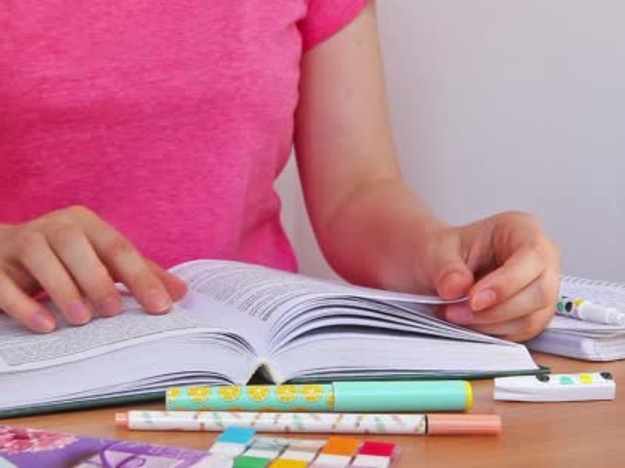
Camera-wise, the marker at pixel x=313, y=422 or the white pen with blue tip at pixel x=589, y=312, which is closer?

The marker.

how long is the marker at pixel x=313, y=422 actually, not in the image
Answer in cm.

About 15.8 cm.

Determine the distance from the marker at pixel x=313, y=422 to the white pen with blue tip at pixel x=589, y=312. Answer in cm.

About 21.9 cm.

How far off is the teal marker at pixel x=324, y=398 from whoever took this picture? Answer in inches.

About 28.4 in.

